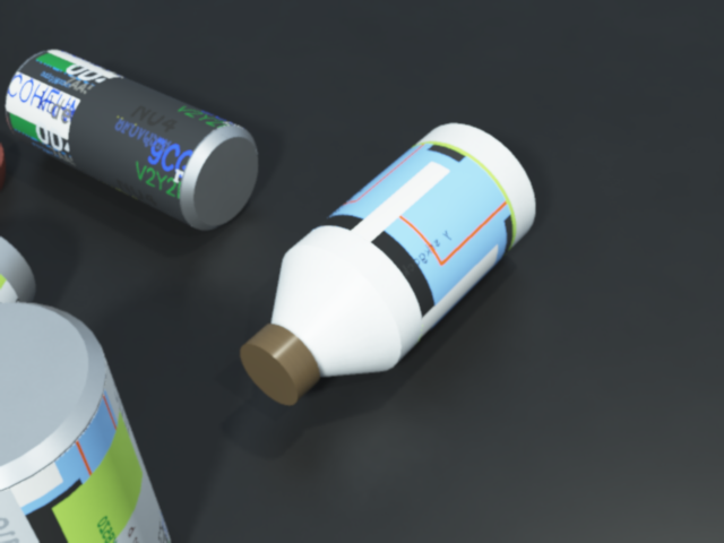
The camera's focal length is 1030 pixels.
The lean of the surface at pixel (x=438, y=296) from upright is 9°.
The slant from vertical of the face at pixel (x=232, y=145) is 0°.
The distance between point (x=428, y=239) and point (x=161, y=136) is 6 inches.
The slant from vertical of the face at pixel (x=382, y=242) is 71°.
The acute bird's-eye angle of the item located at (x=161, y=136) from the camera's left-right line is 37°.
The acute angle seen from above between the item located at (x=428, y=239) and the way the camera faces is 43°.
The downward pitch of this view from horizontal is 44°.
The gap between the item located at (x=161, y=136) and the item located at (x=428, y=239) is 3 inches.
